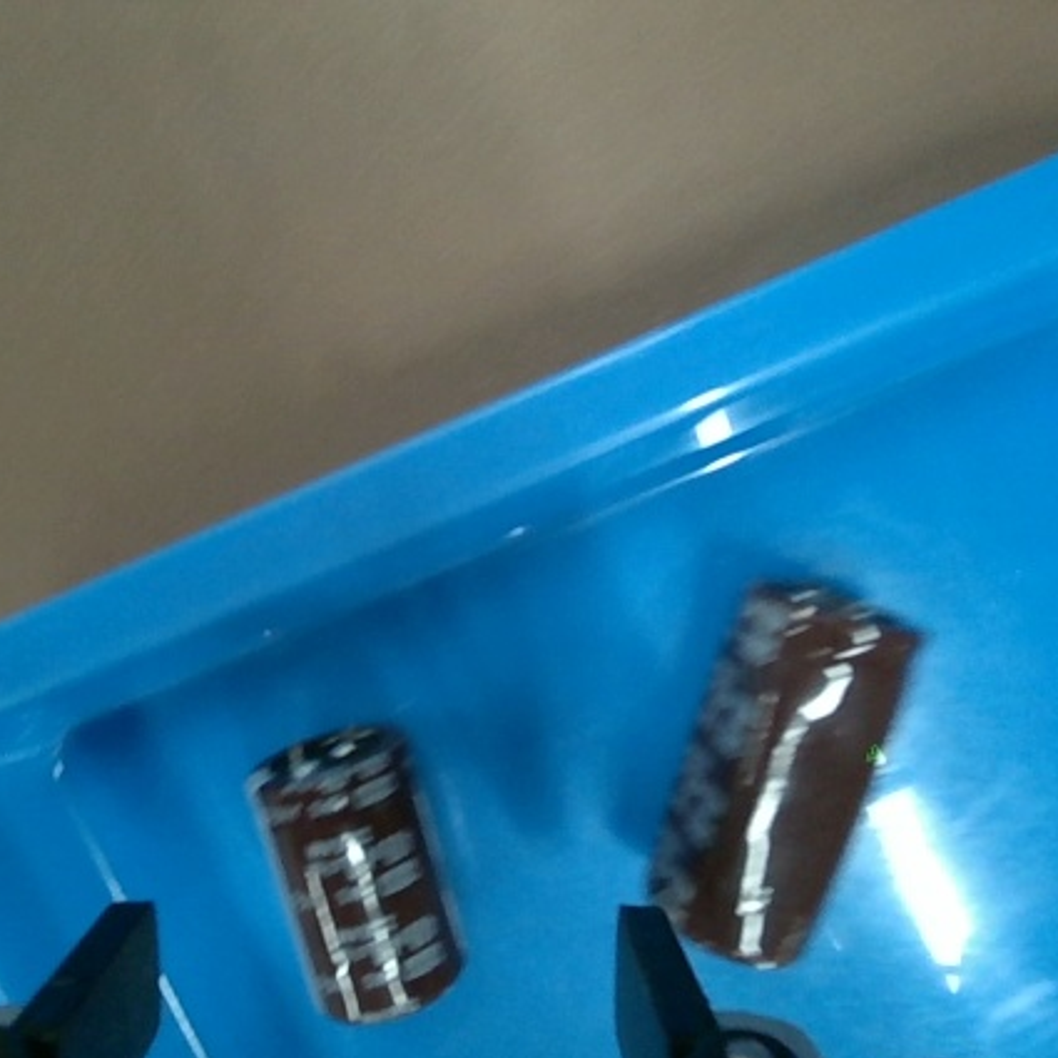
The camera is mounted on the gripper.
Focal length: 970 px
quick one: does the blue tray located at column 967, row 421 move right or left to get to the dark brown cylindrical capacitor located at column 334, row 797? left
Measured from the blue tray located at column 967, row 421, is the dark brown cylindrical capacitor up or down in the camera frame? down
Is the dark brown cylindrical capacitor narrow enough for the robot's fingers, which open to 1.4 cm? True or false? false
